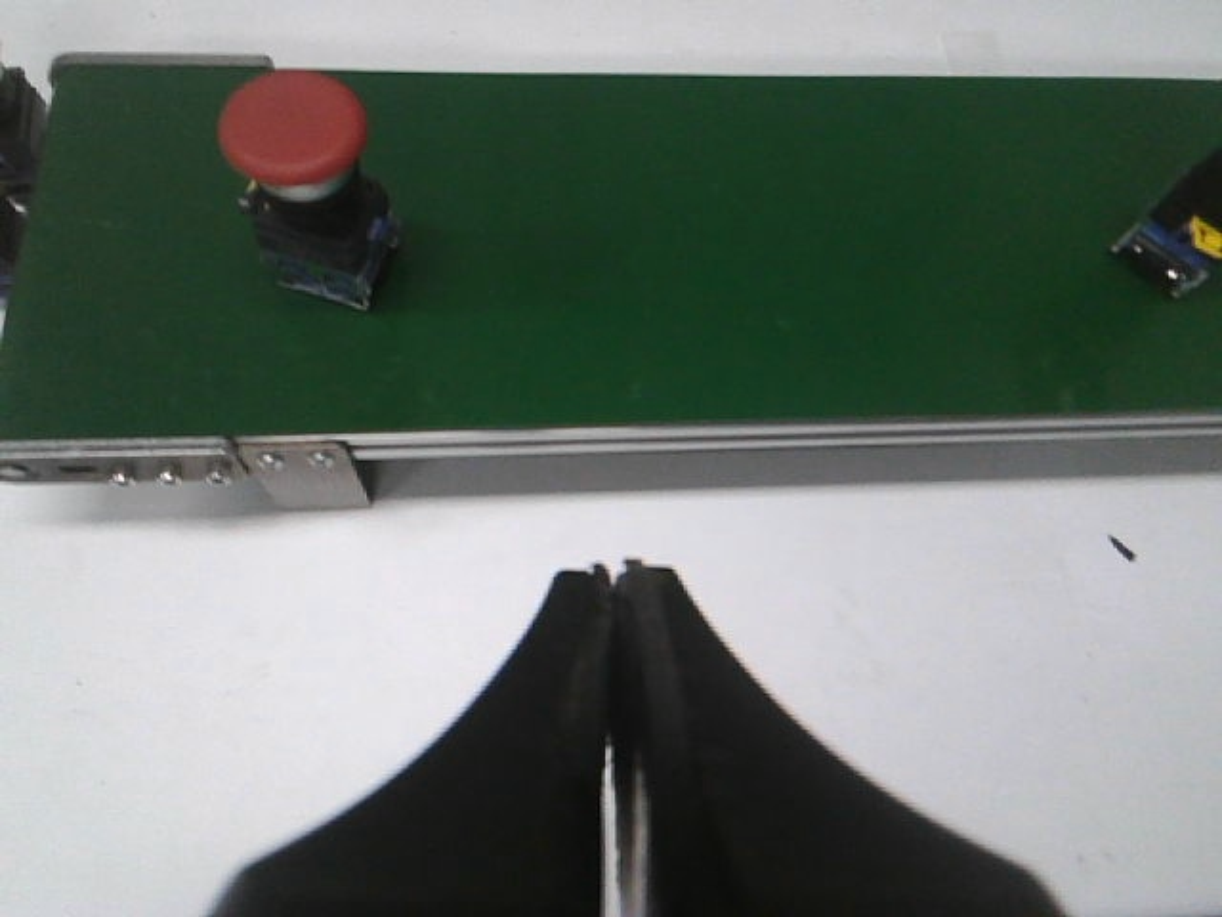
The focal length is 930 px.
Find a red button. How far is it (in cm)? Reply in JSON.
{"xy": [291, 128], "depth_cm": 25.5}
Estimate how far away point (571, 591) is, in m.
0.115
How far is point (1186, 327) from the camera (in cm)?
34.6
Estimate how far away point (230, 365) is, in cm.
30.5
